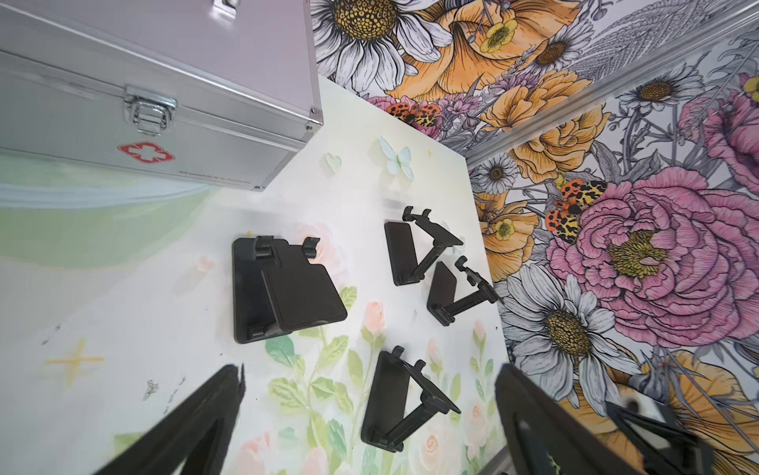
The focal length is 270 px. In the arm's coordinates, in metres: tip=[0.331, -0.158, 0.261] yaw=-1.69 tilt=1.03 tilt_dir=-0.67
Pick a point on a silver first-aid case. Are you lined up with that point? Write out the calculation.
Silver first-aid case: at (156, 103)
Going straight down, the gripper lands at: (211, 350)
Offset right in the picture ≈ -0.088 m
Offset up in the picture ≈ 0.165 m
Picture right, in the arm's axes = (cos(yaw), sin(yaw)) = (cos(-1.69), sin(-1.69)) = (-0.119, -0.993)
Picture up, in the arm's axes = (-sin(yaw), cos(yaw)) = (0.993, -0.119)
Move = offset right · picture right + offset up · picture up = -0.088 · (-0.119, -0.993) + 0.165 · (0.993, -0.119) = (0.174, 0.068) m
Target = tip + move = (0.331, -0.158) + (0.174, 0.068) = (0.505, -0.090) m
Length of the move = √(0.174² + 0.068²) = 0.187 m
Lined up (within 0.02 m)? 0.187 ≥ 0.02, so no
